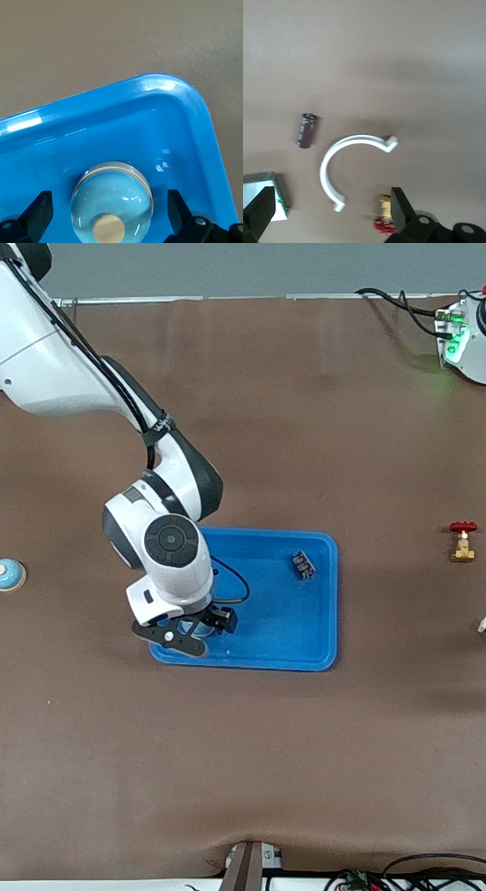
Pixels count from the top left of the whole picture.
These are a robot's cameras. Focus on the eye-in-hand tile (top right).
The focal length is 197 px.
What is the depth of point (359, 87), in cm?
35.7
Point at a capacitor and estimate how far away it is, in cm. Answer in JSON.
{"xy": [307, 130], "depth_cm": 36.3}
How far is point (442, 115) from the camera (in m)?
0.365
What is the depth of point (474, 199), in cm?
41.8
